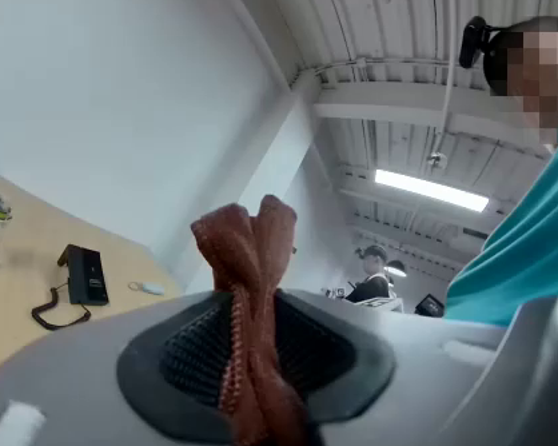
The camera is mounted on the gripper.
Query: the depth at the phone at 84,273?
Result: ~42.6 centimetres.
Query: How far off is the cloth at 247,257 from the spot at 309,241?
Result: ~342.6 centimetres.
Query: Depth reading at the cloth at 247,257?
Result: ~10.7 centimetres.
Query: Taking the spot at 59,261 as the closer one, how much farther is the spot at 309,241?
Result: ~307.0 centimetres.
Query: What is the depth value of the spot at 279,358?
Result: ~10.5 centimetres.
